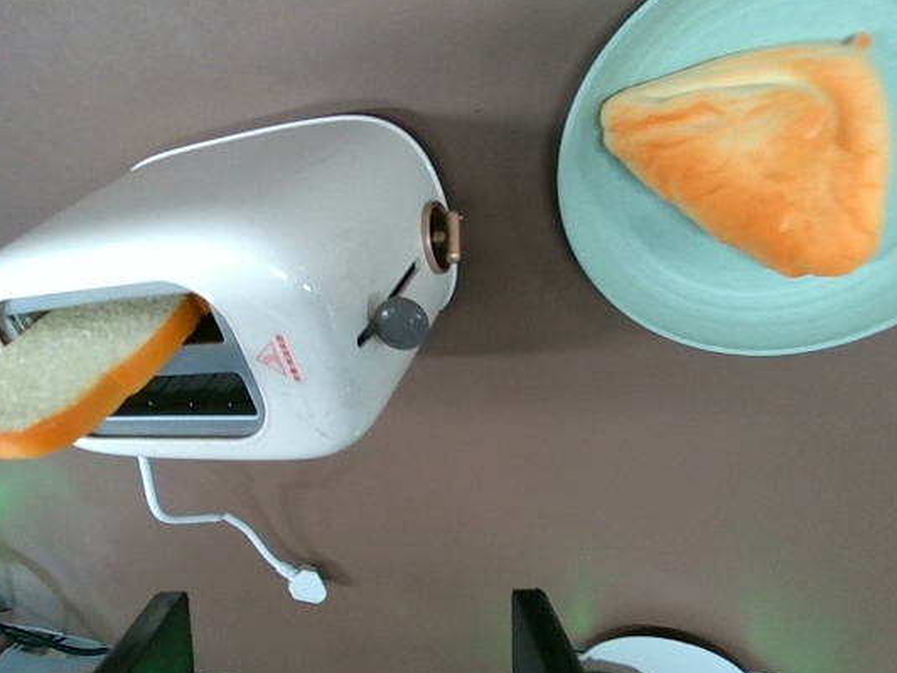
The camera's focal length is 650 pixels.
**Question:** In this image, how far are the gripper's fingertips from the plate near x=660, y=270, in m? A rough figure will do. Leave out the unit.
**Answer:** 0.28

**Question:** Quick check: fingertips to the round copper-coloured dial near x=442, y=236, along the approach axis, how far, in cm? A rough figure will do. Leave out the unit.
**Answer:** 21

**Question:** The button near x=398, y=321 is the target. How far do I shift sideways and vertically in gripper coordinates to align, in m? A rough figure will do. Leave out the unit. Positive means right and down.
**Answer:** (0.01, -0.06)

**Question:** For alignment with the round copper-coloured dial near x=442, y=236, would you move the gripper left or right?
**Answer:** right

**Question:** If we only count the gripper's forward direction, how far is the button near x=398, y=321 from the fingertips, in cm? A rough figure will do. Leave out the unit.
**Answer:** 12

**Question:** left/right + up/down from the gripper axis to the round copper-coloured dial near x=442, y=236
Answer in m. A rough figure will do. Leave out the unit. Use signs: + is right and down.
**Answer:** (0.03, -0.10)

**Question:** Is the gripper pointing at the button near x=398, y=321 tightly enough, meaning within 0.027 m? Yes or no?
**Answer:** no

